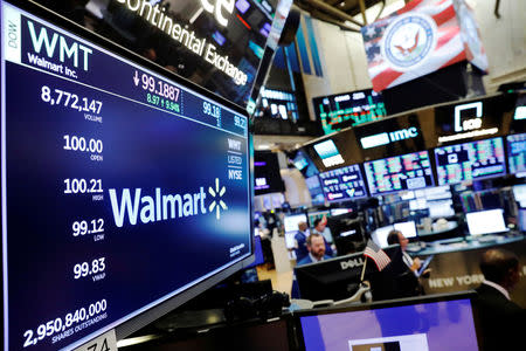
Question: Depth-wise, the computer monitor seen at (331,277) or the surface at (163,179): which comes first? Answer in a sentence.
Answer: The computer monitor seen at (331,277) and the surface at (163,179) differ in depth, and the closer of them is the surface at (163,179).

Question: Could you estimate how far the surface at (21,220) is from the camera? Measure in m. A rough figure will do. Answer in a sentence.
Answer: The camera's distance to the surface at (21,220) comes out to 1.3 metres.

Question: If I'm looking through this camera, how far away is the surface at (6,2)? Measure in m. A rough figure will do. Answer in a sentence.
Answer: The image puts the surface at (6,2) at a depth of 1.4 metres.

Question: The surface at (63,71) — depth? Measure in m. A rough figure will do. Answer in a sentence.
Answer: The estimated depth of the surface at (63,71) from the camera is 1.4 metres.

